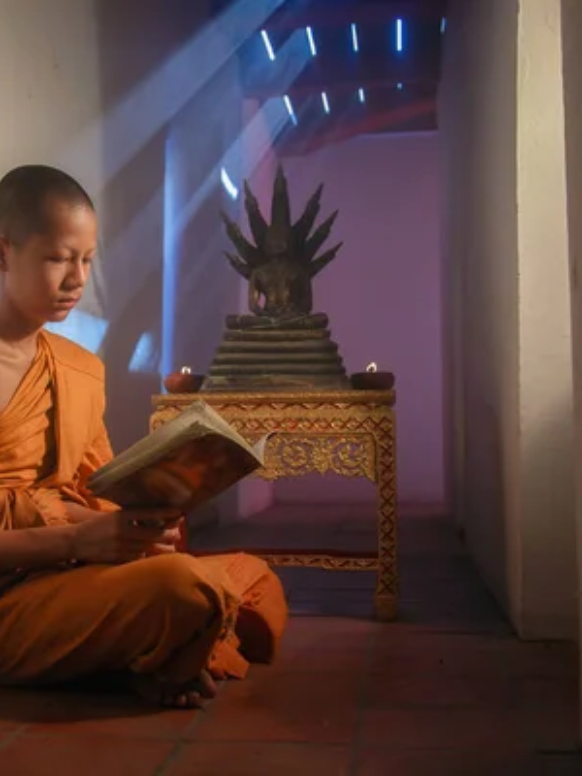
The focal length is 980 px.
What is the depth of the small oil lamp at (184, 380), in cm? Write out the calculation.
Endpoints: (163, 380), (204, 379)
Actual span ≈ 15.9 cm
Span in pixels = √((204 − 163)² + (380 − 379)²) = 41 px
Distance = focal length × actual span ÷ span in pixels = 980 × 15.9 ÷ 41 = 380.0 cm
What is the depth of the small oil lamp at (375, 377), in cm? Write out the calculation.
Endpoints: (349, 377), (395, 378)
Actual span ≈ 16.8 cm
Span in pixels = √((395 − 349)² + (378 − 377)²) = 46 px
Distance = focal length × actual span ÷ span in pixels = 980 × 16.8 ÷ 46 = 357.9 cm
